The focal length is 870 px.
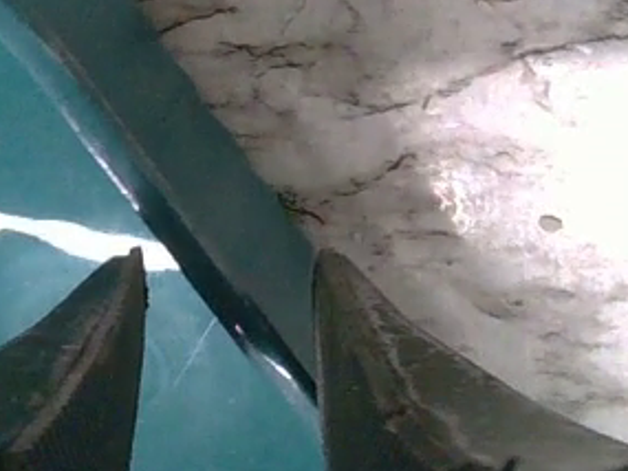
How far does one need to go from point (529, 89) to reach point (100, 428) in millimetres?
117

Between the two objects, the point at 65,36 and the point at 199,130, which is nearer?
the point at 65,36

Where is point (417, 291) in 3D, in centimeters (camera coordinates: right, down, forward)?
(2.4, 1.3, 20.9)

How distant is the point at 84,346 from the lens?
0.099 meters

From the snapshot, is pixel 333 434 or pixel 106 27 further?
pixel 106 27

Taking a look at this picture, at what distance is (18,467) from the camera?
0.221ft

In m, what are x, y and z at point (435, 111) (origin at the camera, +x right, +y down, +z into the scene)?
(0.026, -0.027, 0.188)

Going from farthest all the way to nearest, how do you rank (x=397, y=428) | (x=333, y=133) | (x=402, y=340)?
(x=333, y=133) → (x=402, y=340) → (x=397, y=428)

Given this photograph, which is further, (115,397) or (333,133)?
(333,133)

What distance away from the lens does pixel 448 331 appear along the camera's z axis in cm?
21.3

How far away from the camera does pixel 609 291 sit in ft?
0.660

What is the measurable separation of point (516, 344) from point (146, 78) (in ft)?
0.352

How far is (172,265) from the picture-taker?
0.207 m

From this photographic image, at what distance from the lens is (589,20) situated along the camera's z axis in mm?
173

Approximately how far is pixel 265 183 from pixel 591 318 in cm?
8.1

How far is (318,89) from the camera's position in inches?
7.44

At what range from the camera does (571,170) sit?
18.9cm

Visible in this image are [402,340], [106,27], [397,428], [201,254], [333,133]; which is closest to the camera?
[397,428]

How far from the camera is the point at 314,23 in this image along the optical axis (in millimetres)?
182

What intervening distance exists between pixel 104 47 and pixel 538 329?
4.67 inches

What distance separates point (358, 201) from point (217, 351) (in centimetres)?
5.3

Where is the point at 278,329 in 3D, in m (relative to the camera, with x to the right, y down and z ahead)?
(-0.006, 0.015, 0.146)
